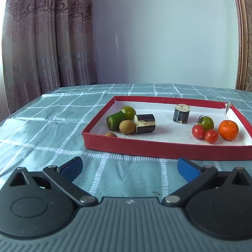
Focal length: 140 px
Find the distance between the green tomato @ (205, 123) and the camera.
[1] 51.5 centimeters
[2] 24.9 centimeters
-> [2]
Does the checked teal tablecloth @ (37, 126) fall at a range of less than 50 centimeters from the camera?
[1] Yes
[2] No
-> [1]
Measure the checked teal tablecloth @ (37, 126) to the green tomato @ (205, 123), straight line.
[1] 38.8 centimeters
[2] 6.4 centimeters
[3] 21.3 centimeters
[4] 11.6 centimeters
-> [1]
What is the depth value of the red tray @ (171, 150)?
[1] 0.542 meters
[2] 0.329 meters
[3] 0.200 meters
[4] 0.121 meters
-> [3]
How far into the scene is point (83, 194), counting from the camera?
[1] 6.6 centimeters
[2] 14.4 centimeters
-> [1]
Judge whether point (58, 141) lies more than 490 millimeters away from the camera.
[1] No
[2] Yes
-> [1]
